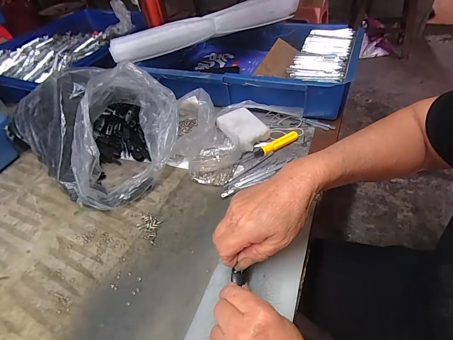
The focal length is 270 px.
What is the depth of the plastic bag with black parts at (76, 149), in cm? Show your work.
Edge pixels: (9, 130), (177, 130)
Real span ≈ 26.8 cm
Span in the image = 177 - 9 = 168 px
Depth = focal length · real span / span in the image = 270 · 26.8 / 168 = 43.1 cm
